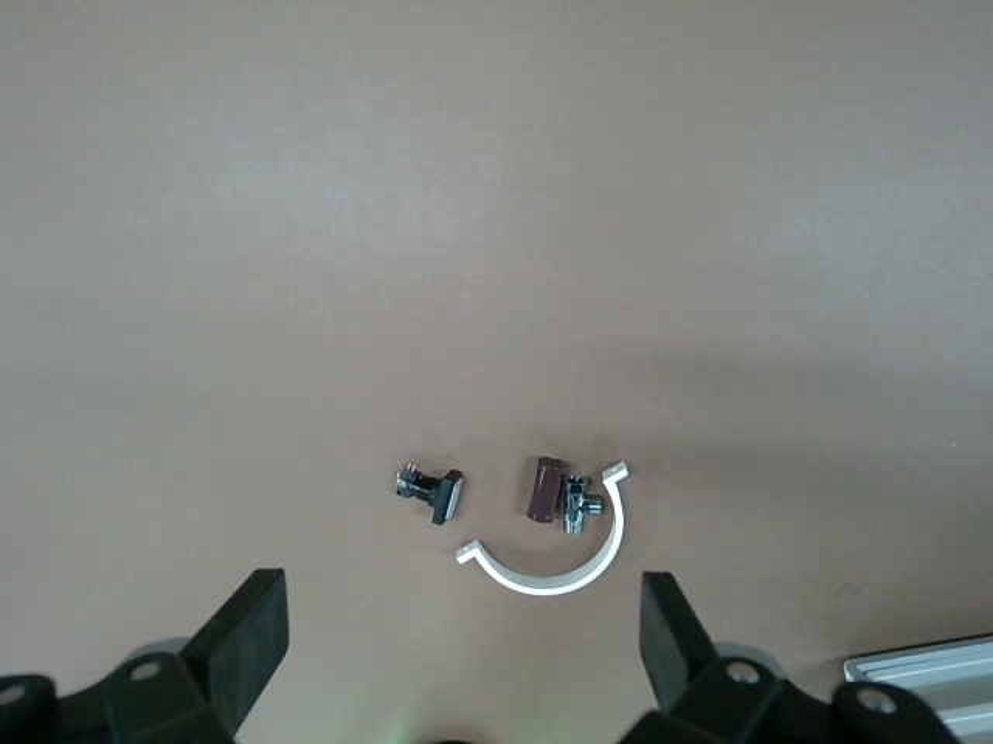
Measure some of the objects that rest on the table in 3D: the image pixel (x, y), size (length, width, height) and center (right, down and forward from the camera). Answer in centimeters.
1. dark brown knob: [550, 470]; [6.3, 2.7, 2.5]; [5.0, 11.8, 60.9] cm
2. white curved handle: [545, 586]; [19.6, 9.8, 2.3]; [6.7, 17.9, 62.1] cm

